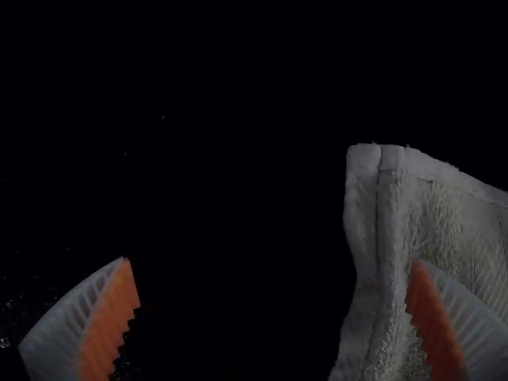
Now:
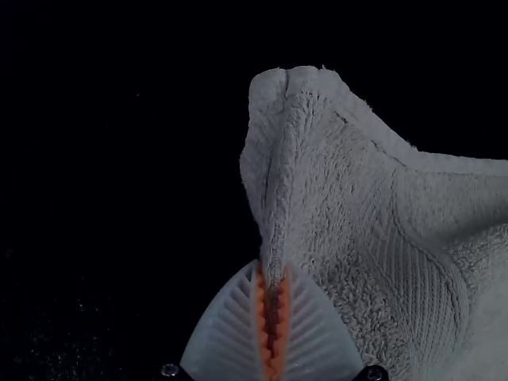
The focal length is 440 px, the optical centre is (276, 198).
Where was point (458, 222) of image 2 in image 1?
out of view
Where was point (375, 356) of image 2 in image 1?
out of view
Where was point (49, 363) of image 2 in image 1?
out of view
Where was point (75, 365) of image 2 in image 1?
out of view
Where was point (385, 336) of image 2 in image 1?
out of view
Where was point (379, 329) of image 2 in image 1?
out of view
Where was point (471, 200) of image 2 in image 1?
out of view
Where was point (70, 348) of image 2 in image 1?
out of view
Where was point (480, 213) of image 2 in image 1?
out of view
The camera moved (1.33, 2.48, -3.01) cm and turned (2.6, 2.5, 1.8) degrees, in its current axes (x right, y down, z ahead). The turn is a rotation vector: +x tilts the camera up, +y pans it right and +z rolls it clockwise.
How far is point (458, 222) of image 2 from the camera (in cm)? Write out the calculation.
In image 1: out of view, so can't triangulate
Depth: about 16.1 cm
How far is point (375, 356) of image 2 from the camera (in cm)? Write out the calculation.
In image 1: out of view, so can't triangulate
Depth: about 14.6 cm
